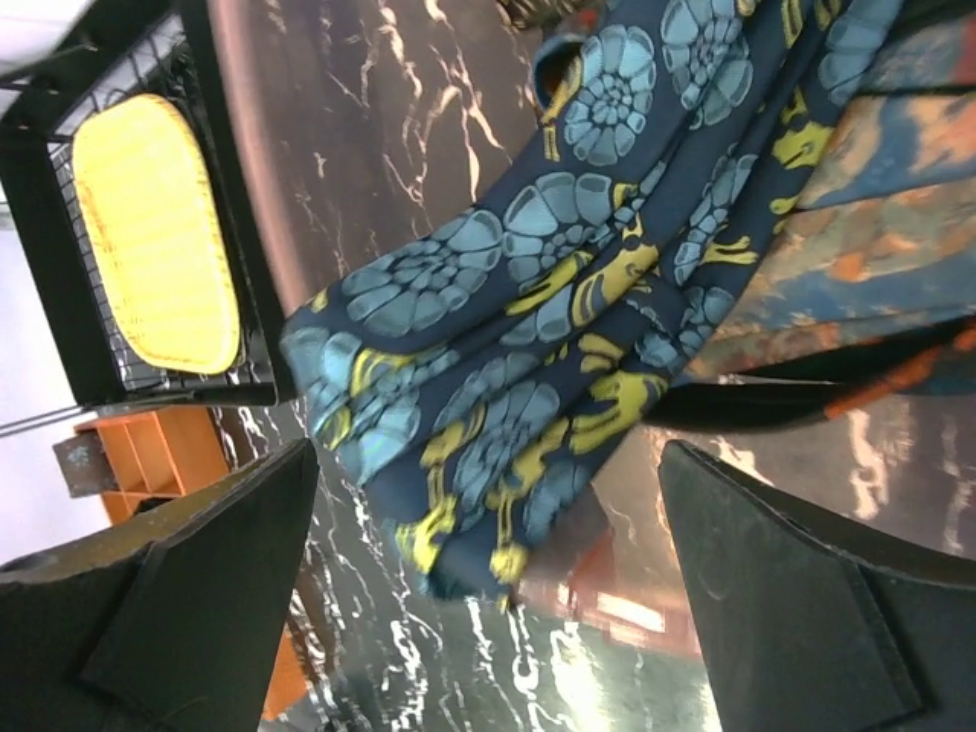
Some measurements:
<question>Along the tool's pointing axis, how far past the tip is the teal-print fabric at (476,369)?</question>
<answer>The teal-print fabric at (476,369) is 1.5in ahead.</answer>
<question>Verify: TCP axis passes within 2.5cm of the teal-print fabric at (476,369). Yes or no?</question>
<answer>Yes</answer>
